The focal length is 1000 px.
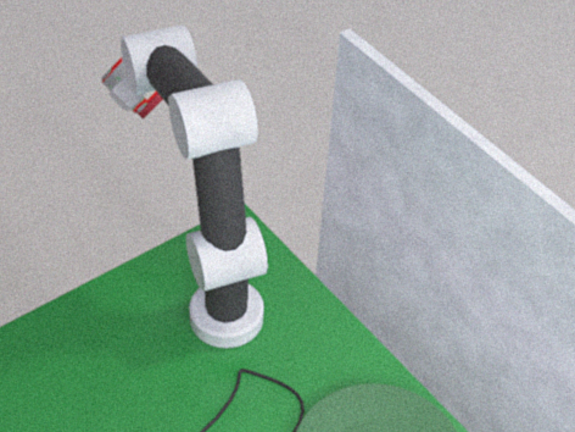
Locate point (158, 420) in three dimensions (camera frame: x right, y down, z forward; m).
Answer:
(-0.186, 0.296, 1.455)

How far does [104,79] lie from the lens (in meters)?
1.78

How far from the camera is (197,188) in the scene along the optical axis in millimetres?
1379

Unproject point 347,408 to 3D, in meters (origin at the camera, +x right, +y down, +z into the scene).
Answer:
(0.089, 0.282, 1.468)

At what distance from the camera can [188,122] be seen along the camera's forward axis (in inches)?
50.53

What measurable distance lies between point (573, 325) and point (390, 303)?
1.577 ft

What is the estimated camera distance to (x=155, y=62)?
4.758ft

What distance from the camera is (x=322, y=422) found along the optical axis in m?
1.45

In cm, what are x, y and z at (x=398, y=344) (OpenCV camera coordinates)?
(21.7, 25.1, 194.8)

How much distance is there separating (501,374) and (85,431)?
703mm

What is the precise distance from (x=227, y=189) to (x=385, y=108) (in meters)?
0.39

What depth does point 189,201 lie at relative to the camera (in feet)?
9.12

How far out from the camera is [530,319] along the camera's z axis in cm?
156.2

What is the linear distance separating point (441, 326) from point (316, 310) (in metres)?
0.30

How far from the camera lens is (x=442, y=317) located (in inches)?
69.79

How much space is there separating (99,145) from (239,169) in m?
1.62

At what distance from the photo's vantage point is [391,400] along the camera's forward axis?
1478 mm
